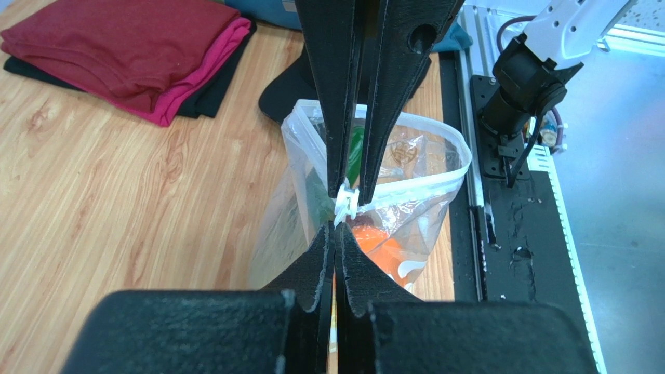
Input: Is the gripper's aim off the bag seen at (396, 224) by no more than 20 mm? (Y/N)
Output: N
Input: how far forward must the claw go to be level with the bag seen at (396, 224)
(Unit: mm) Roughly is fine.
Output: around 25 mm
